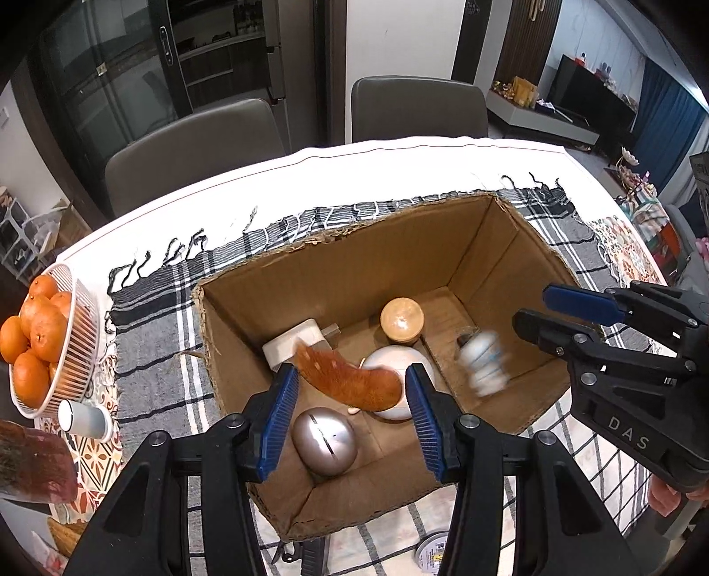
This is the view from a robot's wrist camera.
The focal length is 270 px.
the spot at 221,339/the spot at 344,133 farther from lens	The spot at 344,133.
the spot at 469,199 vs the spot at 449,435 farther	The spot at 469,199.
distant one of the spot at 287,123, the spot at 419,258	The spot at 287,123.
